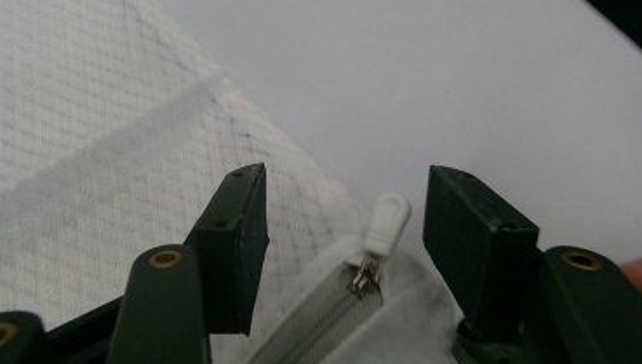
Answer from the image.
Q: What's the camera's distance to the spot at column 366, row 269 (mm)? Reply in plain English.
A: The range from the camera to the spot at column 366, row 269 is 133 mm.
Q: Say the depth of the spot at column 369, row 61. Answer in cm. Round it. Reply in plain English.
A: The range from the camera to the spot at column 369, row 61 is 20 cm.
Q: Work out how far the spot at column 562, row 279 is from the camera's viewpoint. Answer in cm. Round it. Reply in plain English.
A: The spot at column 562, row 279 is at a depth of 6 cm.
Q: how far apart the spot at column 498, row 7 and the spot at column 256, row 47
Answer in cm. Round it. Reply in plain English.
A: As the crow flies, the spot at column 498, row 7 to the spot at column 256, row 47 is 16 cm.
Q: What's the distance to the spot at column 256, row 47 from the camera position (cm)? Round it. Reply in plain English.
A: The distance from the camera to the spot at column 256, row 47 is 18 cm.
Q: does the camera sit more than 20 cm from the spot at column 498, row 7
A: yes
